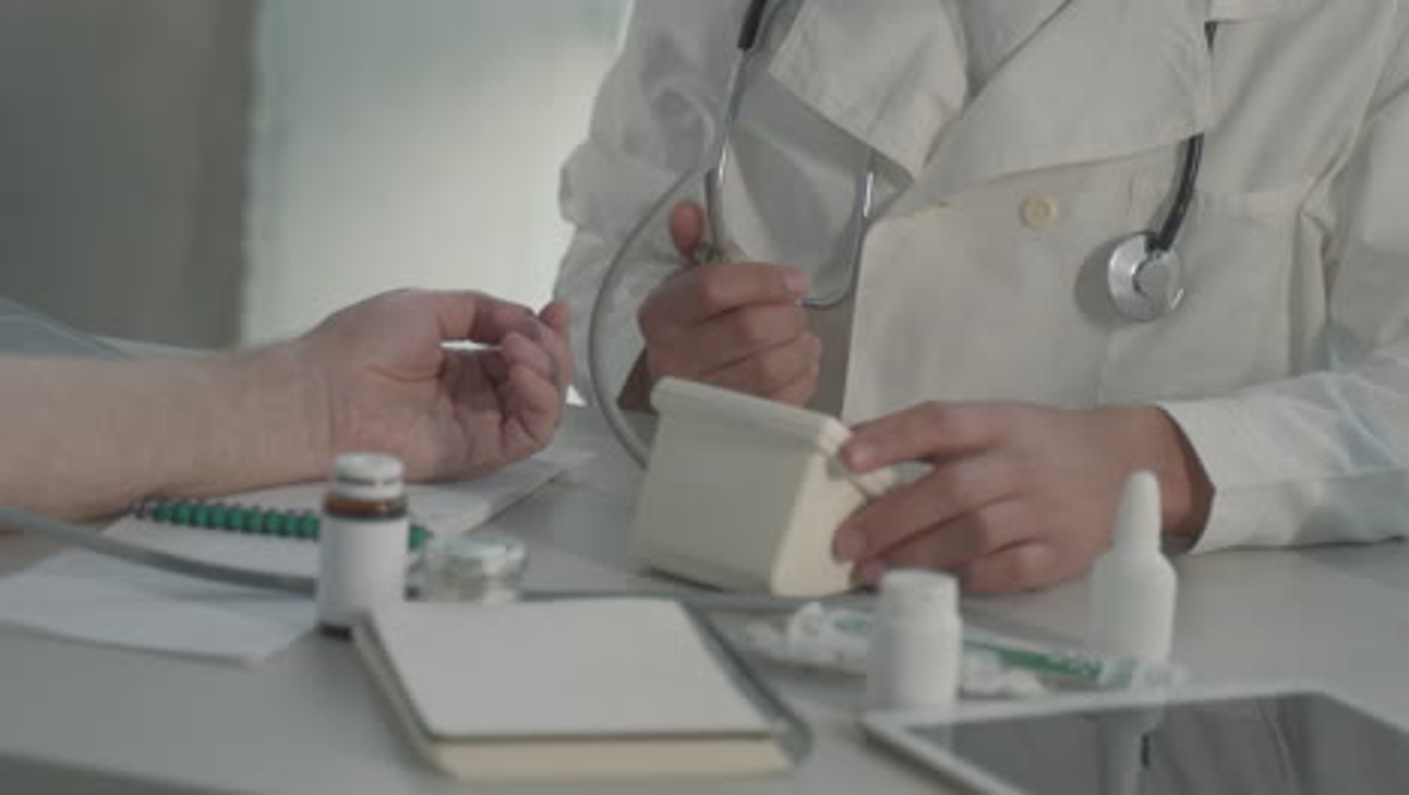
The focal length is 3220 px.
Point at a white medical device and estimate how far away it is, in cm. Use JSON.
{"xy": [748, 492], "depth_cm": 143.4}
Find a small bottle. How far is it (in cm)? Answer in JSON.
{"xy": [1133, 582], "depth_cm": 135.4}
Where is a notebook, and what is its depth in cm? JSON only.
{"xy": [573, 691], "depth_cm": 123.6}
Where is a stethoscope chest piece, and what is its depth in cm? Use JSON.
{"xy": [1145, 278], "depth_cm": 174.6}
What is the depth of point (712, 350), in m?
1.724
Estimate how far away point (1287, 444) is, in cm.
162.8
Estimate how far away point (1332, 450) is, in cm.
163.7
